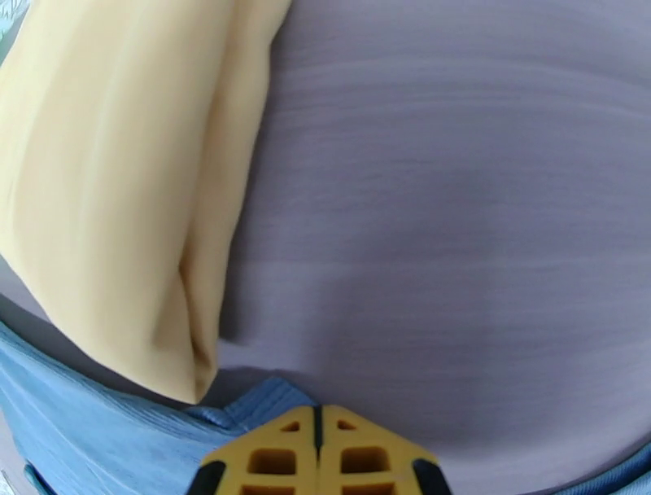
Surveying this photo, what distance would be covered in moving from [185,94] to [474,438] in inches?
4.56

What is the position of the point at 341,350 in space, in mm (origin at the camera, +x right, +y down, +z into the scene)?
(5, 26, 89)

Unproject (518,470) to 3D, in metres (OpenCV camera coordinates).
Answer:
(0.063, 0.071, 0.077)

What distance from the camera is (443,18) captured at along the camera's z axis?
0.074 metres

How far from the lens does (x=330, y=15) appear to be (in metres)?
0.082

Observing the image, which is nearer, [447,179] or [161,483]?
[447,179]

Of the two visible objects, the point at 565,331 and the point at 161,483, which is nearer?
the point at 565,331

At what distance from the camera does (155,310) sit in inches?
2.73

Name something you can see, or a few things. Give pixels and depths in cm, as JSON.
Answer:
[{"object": "blue cloth", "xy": [252, 407], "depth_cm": 9.5}]

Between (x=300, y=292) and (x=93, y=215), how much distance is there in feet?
0.185

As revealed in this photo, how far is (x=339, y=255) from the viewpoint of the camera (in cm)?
8.7

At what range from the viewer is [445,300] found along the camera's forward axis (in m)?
0.081

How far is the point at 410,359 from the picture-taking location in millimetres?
84

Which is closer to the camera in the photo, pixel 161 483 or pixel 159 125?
pixel 159 125

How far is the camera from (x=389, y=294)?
0.085 metres

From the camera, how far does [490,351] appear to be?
3.10 inches

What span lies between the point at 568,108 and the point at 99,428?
0.723ft

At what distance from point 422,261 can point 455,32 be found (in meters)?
0.065
